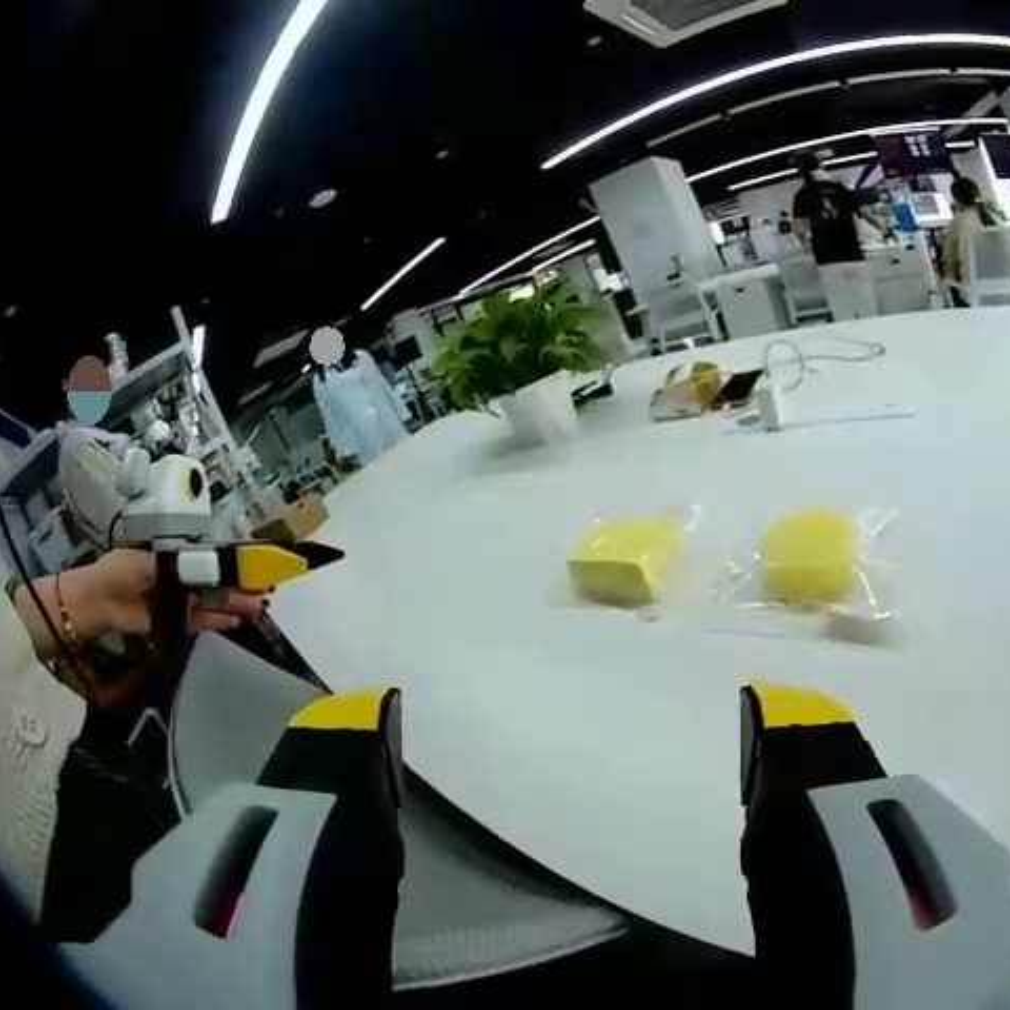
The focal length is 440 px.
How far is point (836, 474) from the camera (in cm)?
41.1
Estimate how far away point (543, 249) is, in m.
5.117
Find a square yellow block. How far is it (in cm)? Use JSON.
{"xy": [623, 558], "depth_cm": 37.8}
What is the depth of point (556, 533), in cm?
56.0
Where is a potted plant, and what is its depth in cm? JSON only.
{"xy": [508, 362], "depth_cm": 82.4}
